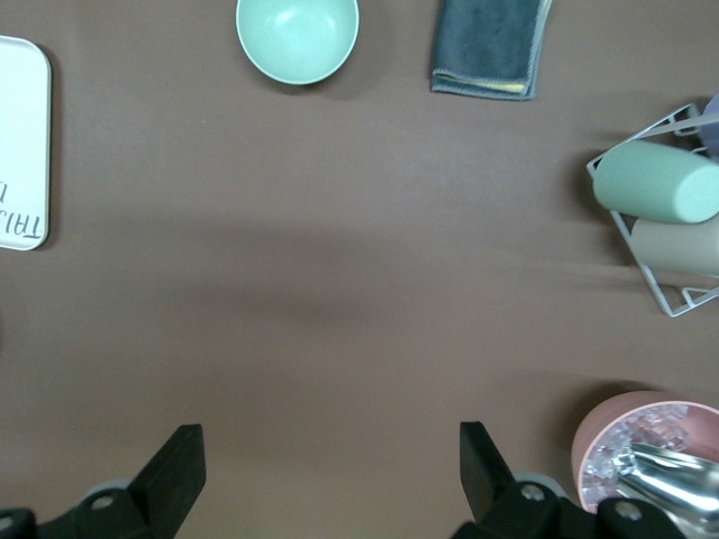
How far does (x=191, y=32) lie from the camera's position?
530 millimetres

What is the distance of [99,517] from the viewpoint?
0.320 feet

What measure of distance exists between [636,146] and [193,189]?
517 millimetres

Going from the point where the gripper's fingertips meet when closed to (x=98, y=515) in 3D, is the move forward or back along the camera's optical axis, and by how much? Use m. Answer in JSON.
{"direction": "back", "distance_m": 0.066}

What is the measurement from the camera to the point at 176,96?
1.786ft

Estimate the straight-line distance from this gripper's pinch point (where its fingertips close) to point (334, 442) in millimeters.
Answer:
487

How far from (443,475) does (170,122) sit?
0.602 metres

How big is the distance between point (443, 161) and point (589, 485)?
443 mm

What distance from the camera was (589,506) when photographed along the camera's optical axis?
1.710 feet

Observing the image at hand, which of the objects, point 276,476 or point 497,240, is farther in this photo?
point 276,476

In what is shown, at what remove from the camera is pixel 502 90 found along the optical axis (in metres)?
0.514

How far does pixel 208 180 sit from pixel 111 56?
19.2 centimetres

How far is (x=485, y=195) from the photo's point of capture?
0.545 meters

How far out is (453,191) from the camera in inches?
21.51

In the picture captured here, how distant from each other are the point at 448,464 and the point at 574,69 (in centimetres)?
53.9

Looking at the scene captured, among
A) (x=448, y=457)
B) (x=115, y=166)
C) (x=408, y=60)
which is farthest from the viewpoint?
(x=448, y=457)

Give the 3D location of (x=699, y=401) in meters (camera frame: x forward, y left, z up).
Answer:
(0.574, -0.450, -0.174)

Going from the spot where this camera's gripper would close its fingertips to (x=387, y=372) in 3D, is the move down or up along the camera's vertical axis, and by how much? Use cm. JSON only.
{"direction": "down", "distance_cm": 7.8}

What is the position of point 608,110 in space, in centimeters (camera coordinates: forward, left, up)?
(52.0, -29.7, 19.4)

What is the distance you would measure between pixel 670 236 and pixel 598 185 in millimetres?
89

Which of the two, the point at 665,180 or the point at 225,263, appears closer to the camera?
the point at 665,180

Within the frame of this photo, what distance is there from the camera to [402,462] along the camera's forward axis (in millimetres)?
613

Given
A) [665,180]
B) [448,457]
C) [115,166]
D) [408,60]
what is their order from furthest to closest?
1. [448,457]
2. [115,166]
3. [408,60]
4. [665,180]

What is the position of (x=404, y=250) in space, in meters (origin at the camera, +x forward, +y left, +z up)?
(0.562, -0.055, 0.026)

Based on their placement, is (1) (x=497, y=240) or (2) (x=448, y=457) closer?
(1) (x=497, y=240)

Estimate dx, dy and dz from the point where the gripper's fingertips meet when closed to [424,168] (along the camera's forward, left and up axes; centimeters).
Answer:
(38.0, -8.8, 18.8)

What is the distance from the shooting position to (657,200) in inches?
16.04
